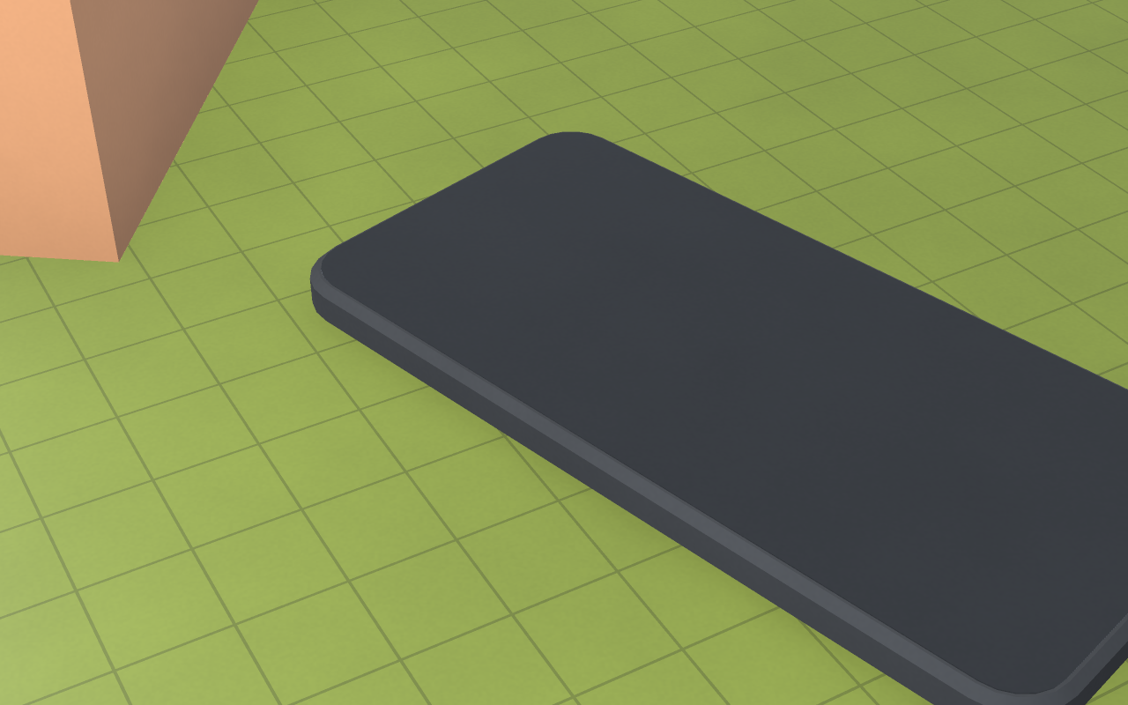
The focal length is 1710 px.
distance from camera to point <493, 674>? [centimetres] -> approx. 23.4 cm
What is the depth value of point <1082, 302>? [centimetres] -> approx. 30.3 cm
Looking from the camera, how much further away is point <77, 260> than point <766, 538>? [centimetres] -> approx. 6.9 cm
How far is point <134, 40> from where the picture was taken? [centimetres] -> approx. 31.2 cm
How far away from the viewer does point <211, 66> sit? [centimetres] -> approx. 36.2 cm
